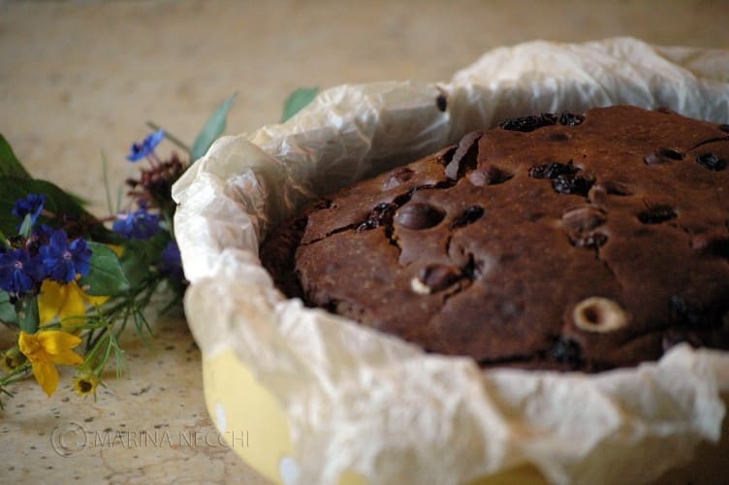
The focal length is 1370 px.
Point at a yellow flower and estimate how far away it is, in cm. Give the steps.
Pixel: (64, 302)
Edge pixels: (38, 303), (108, 299)
Span in the image = √((108 − 38)² + (303 − 299)²) = 70 px
Actual span ≈ 2.2 cm
Distance = focal length × actual span / span in the image = 1370 × 2.2 / 70 = 43.1 cm
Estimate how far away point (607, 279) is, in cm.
36.9
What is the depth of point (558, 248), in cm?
37.7
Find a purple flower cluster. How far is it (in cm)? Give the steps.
Pixel: (137, 224)
Edge pixels: (111, 226), (158, 223)
Span in the image = √((158 − 111)² + (226 − 223)²) = 47 px
Actual span ≈ 1.5 cm
Distance = focal length × actual span / span in the image = 1370 × 1.5 / 47 = 43.7 cm
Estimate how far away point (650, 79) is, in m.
0.465
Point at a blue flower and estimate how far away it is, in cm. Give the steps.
Pixel: (65, 257)
Edge pixels: (41, 247), (89, 267)
Span in the image = √((89 − 41)² + (267 − 247)²) = 52 px
Actual span ≈ 1.6 cm
Distance = focal length × actual span / span in the image = 1370 × 1.6 / 52 = 42.2 cm
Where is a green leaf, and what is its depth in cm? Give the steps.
Pixel: (211, 129)
Edge pixels: (192, 160), (235, 93)
Span in the image = √((235 − 192)² + (160 − 93)²) = 80 px
Actual span ≈ 2.8 cm
Distance = focal length × actual span / span in the image = 1370 × 2.8 / 80 = 47.9 cm
